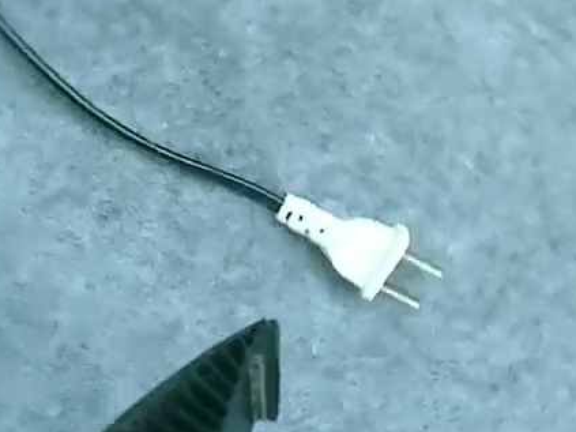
Q1. Could you work out the distance between point (305, 186) and the white two-prong plug at (350, 250)? I need it in centimetres.
A1. approximately 2.4 cm

Q2. What's the distance to the white two-prong plug at (350, 250) from the camera position? I need it in centimetres.
A2. approximately 18.7 cm

Q3. distance point (117, 372) and point (15, 286)
I need it in centimetres.
A3. approximately 4.1 cm

Q4. distance camera point (93, 303)
I need it in centimetres.
A4. approximately 19.6 cm

Q5. does point (305, 186) exceed 30 cm in distance from the camera
A5. no

Q6. I'd like the distance from the camera to point (222, 316). I need it in centimetres.
A6. approximately 19.8 cm

